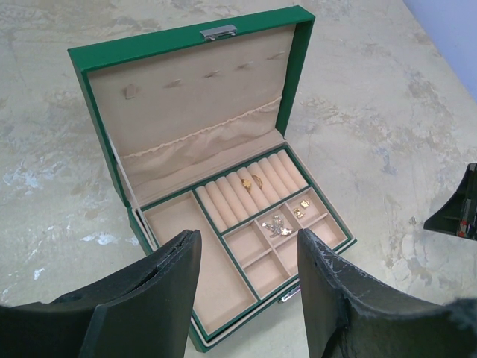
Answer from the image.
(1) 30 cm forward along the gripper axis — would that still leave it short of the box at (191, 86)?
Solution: No.
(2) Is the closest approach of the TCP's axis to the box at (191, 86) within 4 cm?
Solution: No.
